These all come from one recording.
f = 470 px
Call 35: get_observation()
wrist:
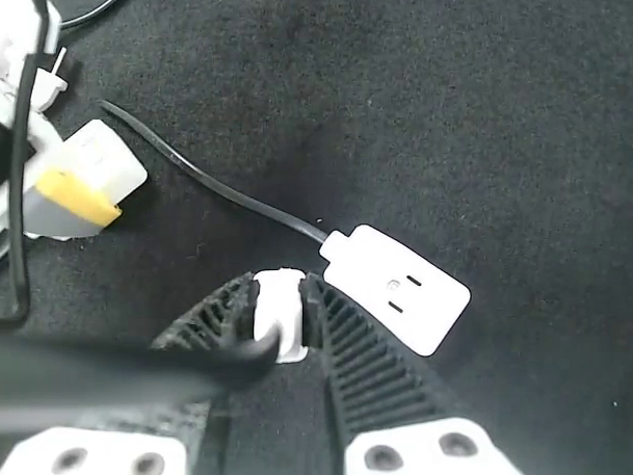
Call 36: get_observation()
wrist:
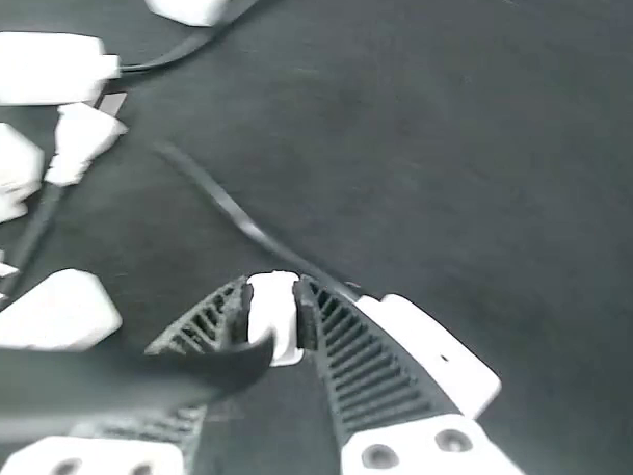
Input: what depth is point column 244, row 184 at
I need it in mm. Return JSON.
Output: {"result_mm": 227}
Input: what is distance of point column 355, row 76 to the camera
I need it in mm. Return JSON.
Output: {"result_mm": 240}
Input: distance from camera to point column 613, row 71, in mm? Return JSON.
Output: {"result_mm": 233}
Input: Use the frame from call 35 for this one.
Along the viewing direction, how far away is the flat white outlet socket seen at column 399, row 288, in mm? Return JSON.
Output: {"result_mm": 173}
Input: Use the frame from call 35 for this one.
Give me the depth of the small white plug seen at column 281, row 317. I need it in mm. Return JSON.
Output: {"result_mm": 123}
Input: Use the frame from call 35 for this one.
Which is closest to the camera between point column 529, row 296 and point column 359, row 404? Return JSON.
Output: {"result": "point column 359, row 404"}
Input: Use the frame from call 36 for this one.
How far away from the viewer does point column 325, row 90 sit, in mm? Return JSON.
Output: {"result_mm": 239}
